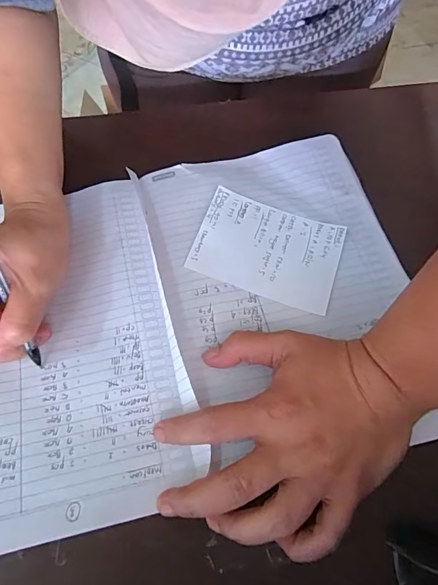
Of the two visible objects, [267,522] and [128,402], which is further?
[128,402]

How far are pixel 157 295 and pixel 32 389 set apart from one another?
0.103 m

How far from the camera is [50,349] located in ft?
0.843

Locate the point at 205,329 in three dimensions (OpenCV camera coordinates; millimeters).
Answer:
(-10, 26, 267)

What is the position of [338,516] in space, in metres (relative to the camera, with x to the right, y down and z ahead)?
(0.058, 0.112, 0.204)

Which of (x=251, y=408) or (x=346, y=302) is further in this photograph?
(x=346, y=302)

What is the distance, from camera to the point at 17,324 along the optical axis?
8.42 inches

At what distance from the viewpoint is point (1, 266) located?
0.712 feet

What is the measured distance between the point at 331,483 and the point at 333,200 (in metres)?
0.208

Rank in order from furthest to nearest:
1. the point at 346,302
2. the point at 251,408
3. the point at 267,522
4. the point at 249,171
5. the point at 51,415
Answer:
1. the point at 249,171
2. the point at 346,302
3. the point at 51,415
4. the point at 251,408
5. the point at 267,522

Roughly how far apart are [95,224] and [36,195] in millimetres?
54

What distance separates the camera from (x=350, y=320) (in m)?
0.278

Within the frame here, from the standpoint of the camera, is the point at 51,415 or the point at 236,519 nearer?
the point at 236,519

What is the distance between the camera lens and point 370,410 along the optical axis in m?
0.221

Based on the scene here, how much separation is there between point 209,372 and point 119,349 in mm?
63

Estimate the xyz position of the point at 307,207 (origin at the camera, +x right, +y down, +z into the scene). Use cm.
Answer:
(7.0, -6.8, 31.9)

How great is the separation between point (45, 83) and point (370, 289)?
291mm

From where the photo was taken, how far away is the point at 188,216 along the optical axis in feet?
0.993

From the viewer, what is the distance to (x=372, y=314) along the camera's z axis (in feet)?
0.926

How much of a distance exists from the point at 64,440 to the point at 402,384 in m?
0.196

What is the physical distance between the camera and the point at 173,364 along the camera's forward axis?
253mm

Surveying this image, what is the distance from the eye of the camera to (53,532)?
0.678ft

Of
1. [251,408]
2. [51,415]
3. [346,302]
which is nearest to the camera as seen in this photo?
[251,408]
